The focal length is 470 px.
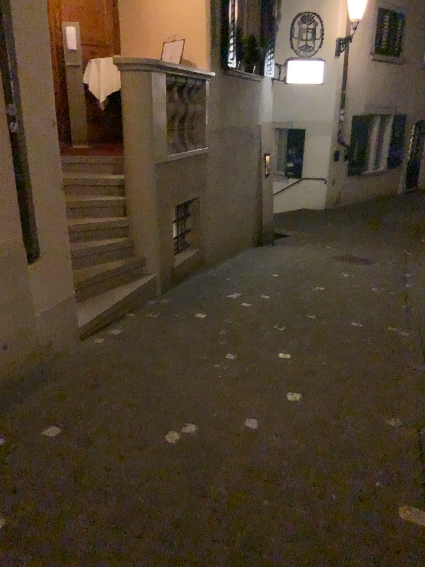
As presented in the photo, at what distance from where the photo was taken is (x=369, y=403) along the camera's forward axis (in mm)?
3062

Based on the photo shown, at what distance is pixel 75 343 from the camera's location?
357 cm

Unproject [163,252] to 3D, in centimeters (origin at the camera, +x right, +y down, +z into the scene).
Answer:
(-50, -26, 492)

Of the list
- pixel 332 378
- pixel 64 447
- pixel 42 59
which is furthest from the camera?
pixel 332 378

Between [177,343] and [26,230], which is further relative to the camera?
[177,343]

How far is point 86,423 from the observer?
2.54 metres

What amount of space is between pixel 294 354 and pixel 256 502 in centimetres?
180

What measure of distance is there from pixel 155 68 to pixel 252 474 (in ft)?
11.7

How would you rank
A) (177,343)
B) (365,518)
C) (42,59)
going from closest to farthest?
(365,518) < (42,59) < (177,343)

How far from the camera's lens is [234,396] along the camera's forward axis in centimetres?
297

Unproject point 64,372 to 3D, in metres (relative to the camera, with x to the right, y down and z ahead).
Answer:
(-0.98, 0.63, 3.11)

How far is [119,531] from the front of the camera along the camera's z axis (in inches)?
71.3

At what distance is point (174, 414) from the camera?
2707 mm

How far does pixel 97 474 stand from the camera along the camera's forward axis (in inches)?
83.8

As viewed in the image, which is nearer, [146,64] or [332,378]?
[332,378]

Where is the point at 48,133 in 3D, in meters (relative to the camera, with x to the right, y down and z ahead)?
(-1.04, -0.92, 2.99)

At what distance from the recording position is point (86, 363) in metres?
3.28

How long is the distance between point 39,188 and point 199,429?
5.92 feet

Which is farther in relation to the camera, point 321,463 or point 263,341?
point 263,341

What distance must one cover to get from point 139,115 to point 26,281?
2.21 meters

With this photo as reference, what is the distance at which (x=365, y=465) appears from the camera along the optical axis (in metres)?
2.40

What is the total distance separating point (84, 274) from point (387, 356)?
2.75 metres

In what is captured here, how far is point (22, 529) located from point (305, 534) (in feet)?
3.64
